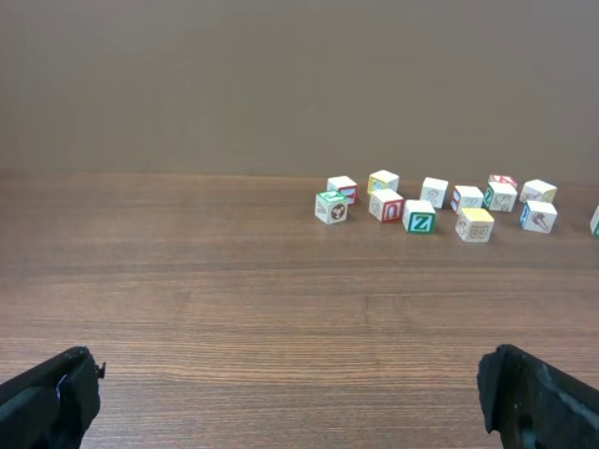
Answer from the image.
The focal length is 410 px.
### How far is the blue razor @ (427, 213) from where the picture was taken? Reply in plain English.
I'd need a view that shows the blue razor, and this one doesn't.

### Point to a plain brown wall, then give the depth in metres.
(268, 87), 0.569 metres

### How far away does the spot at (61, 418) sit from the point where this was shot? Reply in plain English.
The range from the camera to the spot at (61, 418) is 0.082 metres.

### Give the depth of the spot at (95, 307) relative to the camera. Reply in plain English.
The spot at (95, 307) lies at roughly 0.354 metres from the camera.

